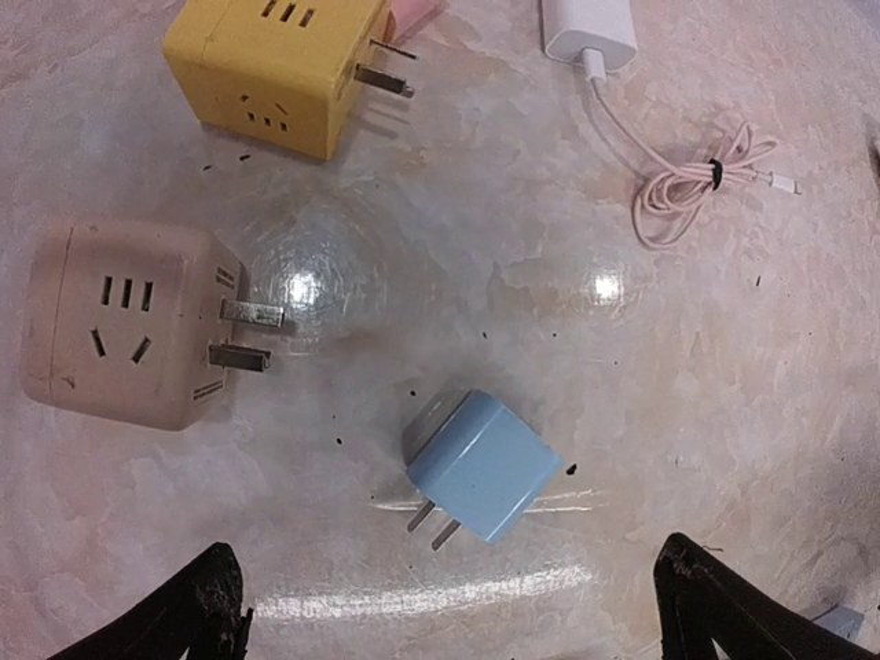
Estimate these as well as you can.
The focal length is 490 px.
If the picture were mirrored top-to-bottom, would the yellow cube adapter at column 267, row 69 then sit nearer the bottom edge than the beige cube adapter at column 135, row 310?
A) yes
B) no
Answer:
A
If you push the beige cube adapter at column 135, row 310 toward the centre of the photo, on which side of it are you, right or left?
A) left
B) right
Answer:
A
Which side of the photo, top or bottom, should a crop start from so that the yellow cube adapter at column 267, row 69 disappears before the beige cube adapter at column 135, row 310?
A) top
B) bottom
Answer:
A
